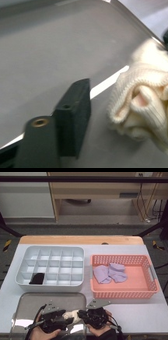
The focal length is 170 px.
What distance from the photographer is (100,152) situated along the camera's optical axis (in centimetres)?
10.1

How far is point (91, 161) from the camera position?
0.099 m

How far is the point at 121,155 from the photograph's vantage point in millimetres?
102

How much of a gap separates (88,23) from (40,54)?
5.3 cm

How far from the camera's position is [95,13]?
0.530ft

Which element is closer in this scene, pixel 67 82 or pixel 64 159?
pixel 64 159

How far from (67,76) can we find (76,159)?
0.055 m

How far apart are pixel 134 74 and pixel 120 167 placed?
0.191ft

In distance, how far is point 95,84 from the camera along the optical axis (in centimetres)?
12.4

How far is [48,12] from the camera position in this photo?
6.02 inches

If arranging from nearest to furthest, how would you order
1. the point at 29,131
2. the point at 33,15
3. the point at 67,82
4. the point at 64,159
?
the point at 29,131, the point at 64,159, the point at 67,82, the point at 33,15

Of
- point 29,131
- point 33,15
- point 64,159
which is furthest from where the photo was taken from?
point 33,15

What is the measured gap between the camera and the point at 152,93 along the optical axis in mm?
70

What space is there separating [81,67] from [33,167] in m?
0.087

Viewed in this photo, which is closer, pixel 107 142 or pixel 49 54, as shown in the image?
pixel 107 142

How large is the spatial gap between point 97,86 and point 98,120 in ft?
0.084

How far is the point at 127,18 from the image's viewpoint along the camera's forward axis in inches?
6.50

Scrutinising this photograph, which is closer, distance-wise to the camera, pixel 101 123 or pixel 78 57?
pixel 101 123

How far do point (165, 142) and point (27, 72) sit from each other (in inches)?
3.77

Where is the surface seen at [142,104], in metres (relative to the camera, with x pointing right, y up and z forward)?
(0.025, -0.009, 0.070)

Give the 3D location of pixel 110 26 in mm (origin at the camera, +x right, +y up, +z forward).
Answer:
(25, 55, 156)

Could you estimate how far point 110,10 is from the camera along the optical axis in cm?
16.7

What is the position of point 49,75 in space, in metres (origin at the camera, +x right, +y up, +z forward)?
(-0.023, 0.006, 0.123)
